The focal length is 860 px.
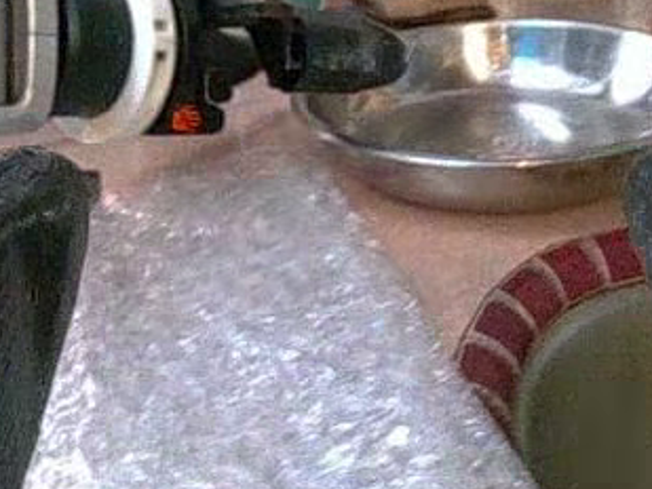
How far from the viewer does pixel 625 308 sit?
269mm

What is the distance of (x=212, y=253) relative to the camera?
261 mm

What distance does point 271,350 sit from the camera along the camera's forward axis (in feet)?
0.702

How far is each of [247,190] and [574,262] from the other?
111 mm

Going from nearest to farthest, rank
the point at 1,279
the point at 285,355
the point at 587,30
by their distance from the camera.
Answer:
the point at 1,279 < the point at 285,355 < the point at 587,30

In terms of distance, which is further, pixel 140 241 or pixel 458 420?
pixel 140 241

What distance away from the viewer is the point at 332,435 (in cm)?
18.4

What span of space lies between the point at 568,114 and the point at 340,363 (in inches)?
7.67

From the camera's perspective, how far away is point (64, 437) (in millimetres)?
196

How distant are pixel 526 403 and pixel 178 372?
98 millimetres

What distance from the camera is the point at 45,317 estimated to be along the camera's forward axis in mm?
85

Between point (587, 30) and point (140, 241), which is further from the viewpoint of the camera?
point (587, 30)

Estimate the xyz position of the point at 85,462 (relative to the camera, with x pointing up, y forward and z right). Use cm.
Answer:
(-4.6, 18.7, -5.2)

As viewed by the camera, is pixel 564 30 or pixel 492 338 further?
pixel 564 30

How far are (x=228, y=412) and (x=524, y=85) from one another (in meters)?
0.237

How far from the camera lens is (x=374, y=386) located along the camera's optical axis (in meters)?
0.196

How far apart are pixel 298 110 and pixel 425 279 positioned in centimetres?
9.3

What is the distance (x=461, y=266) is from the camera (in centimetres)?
26.9

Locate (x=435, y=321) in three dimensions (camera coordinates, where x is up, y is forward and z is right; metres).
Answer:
(-0.021, 0.244, 0.031)

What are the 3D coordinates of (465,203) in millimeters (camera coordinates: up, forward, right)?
(14, 289, 47)

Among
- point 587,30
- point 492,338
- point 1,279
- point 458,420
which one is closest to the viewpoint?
point 1,279

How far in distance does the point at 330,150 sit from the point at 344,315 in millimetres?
97

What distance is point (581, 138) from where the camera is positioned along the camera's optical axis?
338 mm
